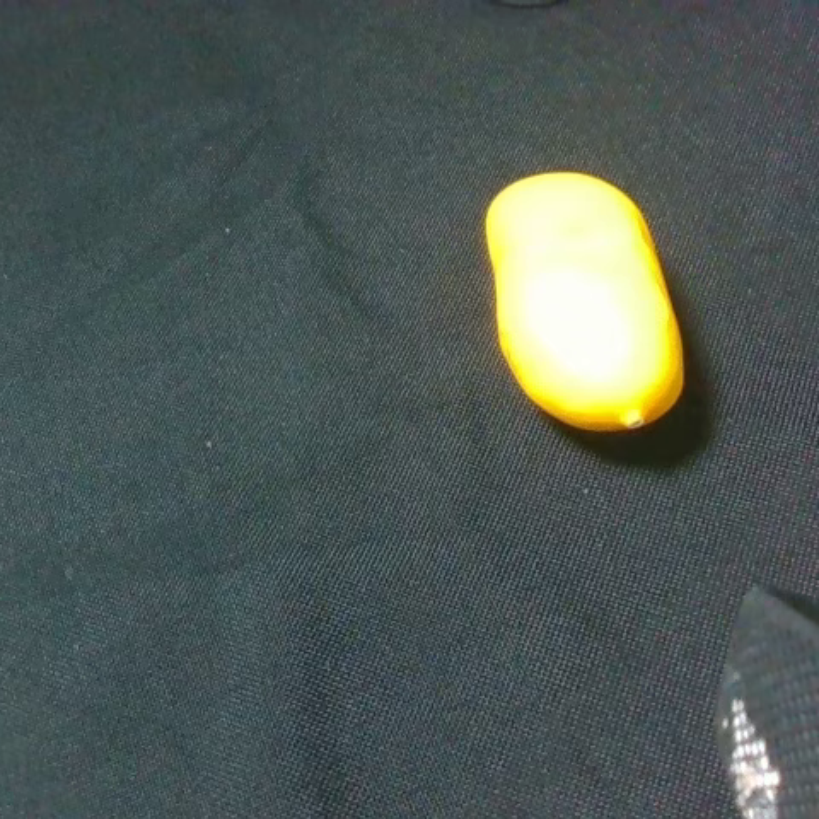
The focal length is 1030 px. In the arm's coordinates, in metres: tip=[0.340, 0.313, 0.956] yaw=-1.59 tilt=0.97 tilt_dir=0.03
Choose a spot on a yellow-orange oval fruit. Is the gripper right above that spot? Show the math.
Yellow-orange oval fruit: at (582, 299)
Going straight down, the gripper lands: below the picture
Error right in the picture ≈ 0.091 m
Error up in the picture ≈ 0.187 m
Picture right, in the arm's axes = (cos(yaw), sin(yaw)) = (cos(-1.59), sin(-1.59)) = (-0.019, -1.000)
Picture up, in the arm's axes = (-sin(yaw), cos(yaw)) = (1.000, -0.019)
Move = error right · picture right + error up · picture up = 0.091 · (-0.019, -1.000) + 0.187 · (1.000, -0.019) = (0.185, -0.095) m
New position = tip + move = (0.340, 0.313) + (0.185, -0.095) = (0.525, 0.218) m
Distance to move = √(0.185² + (-0.095)²) = 0.208 m
Lined up (within 0.02 m)? 0.208 ≥ 0.02, so no
